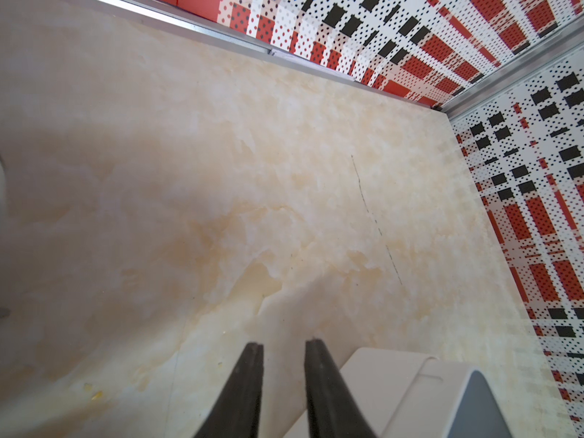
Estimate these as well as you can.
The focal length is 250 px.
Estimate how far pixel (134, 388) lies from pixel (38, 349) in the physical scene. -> 4.5 centimeters.
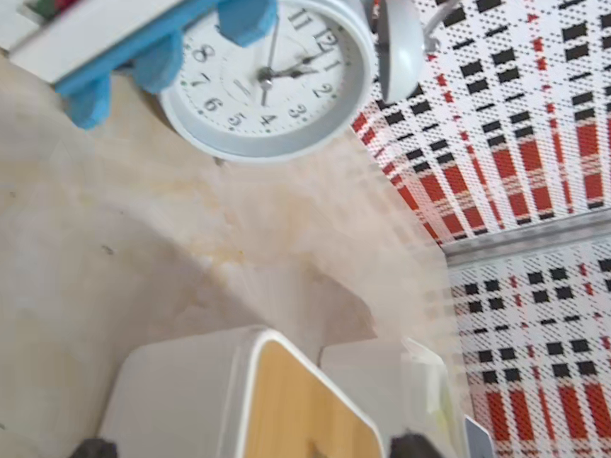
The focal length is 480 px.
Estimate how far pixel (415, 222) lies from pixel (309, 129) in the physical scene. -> 50.7 centimeters.
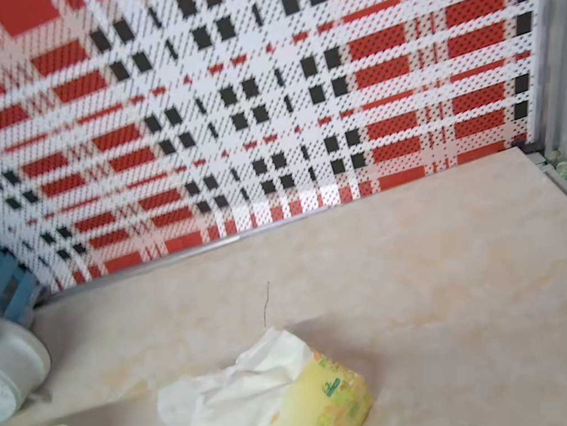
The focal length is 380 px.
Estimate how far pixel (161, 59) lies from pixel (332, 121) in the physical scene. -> 22.3 centimeters.
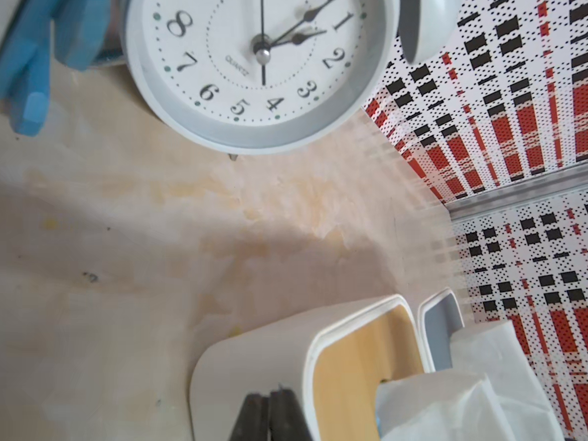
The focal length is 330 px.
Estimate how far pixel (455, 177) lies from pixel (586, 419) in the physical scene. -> 44.1 centimeters.
